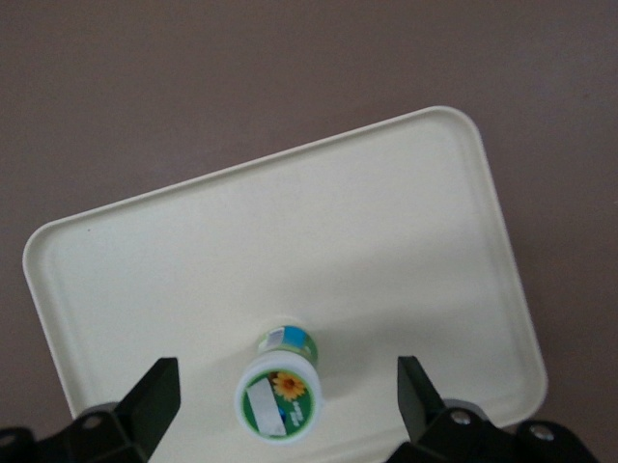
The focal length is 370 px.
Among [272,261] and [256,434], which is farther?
[272,261]

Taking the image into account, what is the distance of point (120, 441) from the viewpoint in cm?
8.7

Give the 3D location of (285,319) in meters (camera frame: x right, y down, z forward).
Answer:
(-0.024, 0.074, 0.312)

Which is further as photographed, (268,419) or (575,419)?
(575,419)

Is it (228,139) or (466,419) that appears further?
(228,139)

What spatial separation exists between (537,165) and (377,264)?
0.158m

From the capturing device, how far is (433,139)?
0.306 meters

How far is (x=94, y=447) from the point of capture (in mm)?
86

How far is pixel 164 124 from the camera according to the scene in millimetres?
309

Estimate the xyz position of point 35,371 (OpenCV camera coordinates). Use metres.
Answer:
(-0.238, 0.120, 0.315)

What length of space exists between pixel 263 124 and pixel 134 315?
0.194 m

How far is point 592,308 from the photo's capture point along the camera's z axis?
31.3 centimetres

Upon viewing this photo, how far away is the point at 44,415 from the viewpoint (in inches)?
12.42

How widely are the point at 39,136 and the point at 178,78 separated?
127 millimetres

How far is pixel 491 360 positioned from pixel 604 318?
0.103 meters

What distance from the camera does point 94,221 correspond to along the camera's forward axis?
0.310 m

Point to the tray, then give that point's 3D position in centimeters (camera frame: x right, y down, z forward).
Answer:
(387, 241), at (6.2, 0.8, 31.0)

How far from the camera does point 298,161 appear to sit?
1.011 ft
